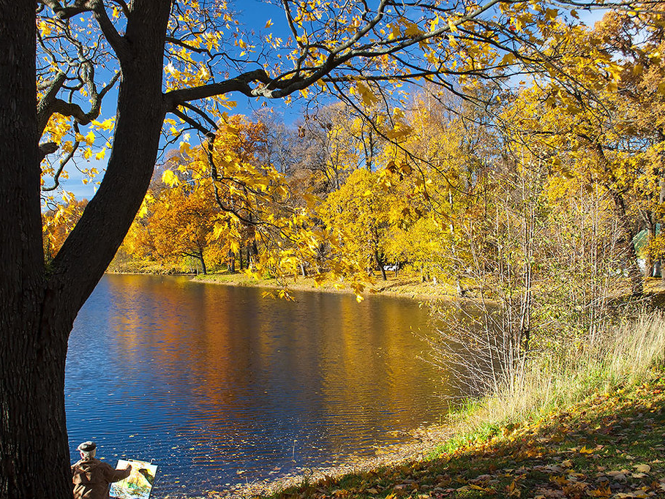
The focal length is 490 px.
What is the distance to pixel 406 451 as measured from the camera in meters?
7.80

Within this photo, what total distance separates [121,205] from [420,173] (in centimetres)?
237

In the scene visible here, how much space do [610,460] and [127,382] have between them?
11045mm

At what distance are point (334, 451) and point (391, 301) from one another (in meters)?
19.0

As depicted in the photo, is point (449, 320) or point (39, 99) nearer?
point (39, 99)

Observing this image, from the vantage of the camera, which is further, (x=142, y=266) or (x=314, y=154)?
(x=142, y=266)

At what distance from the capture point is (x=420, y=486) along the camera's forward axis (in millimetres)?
4013

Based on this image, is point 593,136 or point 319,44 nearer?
point 319,44

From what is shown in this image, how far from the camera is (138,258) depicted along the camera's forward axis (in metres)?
56.9

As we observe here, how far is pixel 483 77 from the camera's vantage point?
3.60 m

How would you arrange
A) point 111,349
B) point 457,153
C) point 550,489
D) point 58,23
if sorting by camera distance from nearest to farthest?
1. point 550,489
2. point 58,23
3. point 111,349
4. point 457,153

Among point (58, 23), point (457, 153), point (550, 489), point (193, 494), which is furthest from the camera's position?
point (457, 153)

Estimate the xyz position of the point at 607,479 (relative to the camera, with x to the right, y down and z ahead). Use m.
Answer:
(2.02, 1.70, 3.73)

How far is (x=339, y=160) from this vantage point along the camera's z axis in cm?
683

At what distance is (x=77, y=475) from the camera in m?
4.36

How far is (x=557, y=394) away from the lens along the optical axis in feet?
25.5

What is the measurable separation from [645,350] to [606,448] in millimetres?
5344

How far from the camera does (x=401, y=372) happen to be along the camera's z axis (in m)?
12.9

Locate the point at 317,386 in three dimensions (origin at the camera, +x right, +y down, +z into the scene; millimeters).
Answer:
(-386, 3347, 11874)

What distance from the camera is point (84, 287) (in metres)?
3.43

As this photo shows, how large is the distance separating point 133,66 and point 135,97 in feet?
0.72

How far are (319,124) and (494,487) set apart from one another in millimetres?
3632

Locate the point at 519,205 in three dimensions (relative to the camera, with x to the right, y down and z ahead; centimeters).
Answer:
(371, -86, 1012)
